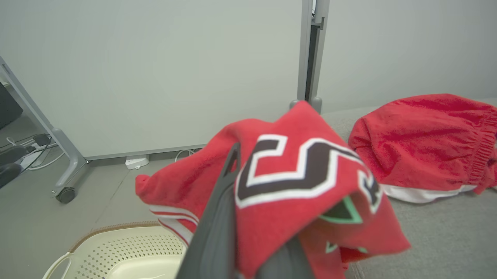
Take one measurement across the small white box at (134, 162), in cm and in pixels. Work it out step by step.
True size ≈ 9.8 cm
Opposite edges: (125, 163), (148, 161)
Apparent size = √((148 - 125)² + (163 - 161)²) = 23 px
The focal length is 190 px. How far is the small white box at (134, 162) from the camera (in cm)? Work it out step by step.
Distance from the camera = focal length × true size / apparent size = 190 × 9.8 / 23 = 81.0 cm
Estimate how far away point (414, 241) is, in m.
0.191
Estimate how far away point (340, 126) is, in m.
0.366
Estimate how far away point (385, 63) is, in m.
0.617
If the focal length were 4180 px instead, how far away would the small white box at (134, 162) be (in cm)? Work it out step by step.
Distance from the camera = focal length × true size / apparent size = 4180 × 9.8 / 23 = 1781.0 cm
